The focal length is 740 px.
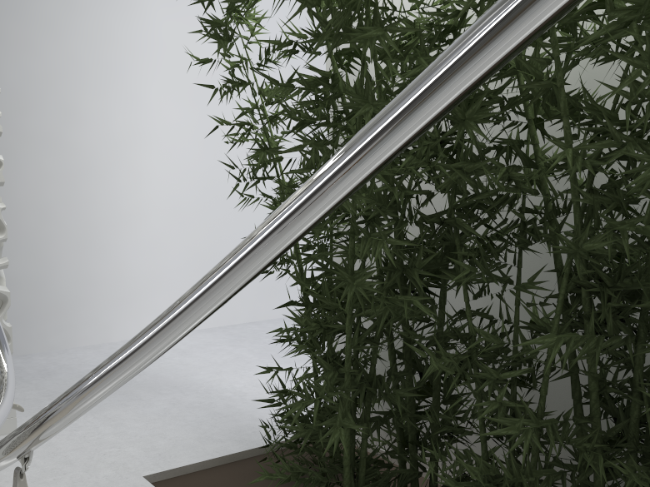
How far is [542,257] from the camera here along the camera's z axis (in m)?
3.34

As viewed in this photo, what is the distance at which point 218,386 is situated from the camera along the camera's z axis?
225 inches

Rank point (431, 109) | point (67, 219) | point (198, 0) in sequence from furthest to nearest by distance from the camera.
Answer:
1. point (67, 219)
2. point (198, 0)
3. point (431, 109)

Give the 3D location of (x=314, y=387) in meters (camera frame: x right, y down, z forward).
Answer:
(-0.04, 0.52, 2.69)

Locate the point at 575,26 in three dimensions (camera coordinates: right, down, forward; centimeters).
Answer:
(79, -68, 235)

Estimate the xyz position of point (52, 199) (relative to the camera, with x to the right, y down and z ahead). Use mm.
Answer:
(-2603, -422, 6950)

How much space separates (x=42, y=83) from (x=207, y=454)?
13.9 feet

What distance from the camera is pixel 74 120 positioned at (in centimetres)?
703

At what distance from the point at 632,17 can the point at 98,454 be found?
12.0 feet

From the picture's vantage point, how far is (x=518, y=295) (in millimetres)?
2693

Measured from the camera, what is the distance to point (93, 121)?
7137 millimetres

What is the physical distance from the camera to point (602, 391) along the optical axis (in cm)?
263

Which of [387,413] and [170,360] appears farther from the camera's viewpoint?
[170,360]

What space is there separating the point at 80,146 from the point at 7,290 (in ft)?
9.11

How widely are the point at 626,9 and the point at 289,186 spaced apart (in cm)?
202

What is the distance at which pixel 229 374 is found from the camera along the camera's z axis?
607 cm

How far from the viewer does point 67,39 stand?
6938 millimetres

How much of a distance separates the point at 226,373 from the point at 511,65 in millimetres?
4023

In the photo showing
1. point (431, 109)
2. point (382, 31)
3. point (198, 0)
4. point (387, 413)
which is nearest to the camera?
point (431, 109)

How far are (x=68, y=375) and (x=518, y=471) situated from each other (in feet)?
15.2

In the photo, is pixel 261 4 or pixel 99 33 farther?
pixel 261 4

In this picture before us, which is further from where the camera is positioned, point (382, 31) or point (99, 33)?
point (99, 33)

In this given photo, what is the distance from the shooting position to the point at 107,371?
1.37 meters
